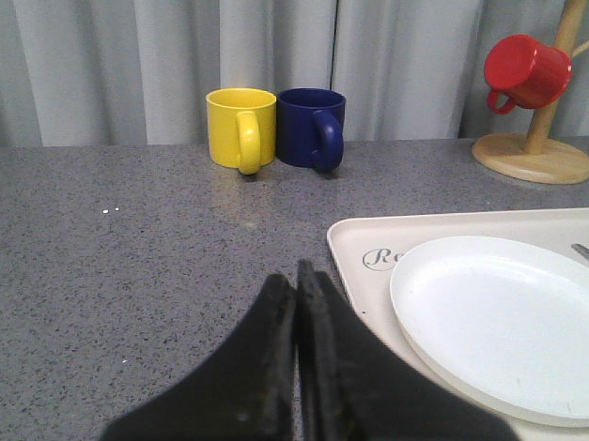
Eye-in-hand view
**Question:** i need the depth for the spot at x=431, y=174
Use inches. Roughly is fine. Don't use digits.
**Answer:** twenty-three inches

**Question:** Of the two, the spot at x=235, y=203 and the spot at x=471, y=168, which one is farther back?
**Answer:** the spot at x=471, y=168

**Question:** Quick one: how much further out is the spot at x=438, y=144 than the spot at x=144, y=191, in inches? Roughly is fine. Don't use digits.
**Answer:** six inches

**Question:** Looking at this photo, is the spot at x=551, y=428 farther from the camera than the spot at x=391, y=105? Yes or no?
**Answer:** no

